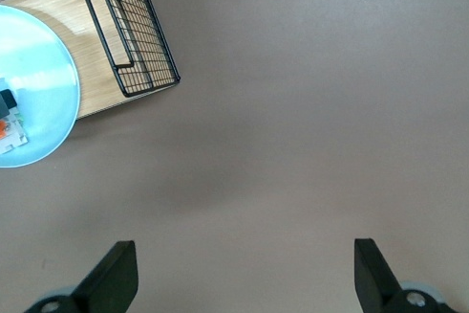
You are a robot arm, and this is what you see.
**Question:** How should the TCP move, along its own three axes, to reach the plate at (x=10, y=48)? [cm] Format: JSON Count left and up and forward as positive.
**Answer:** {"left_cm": 28.7, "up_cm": 10.2, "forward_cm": 27.5}

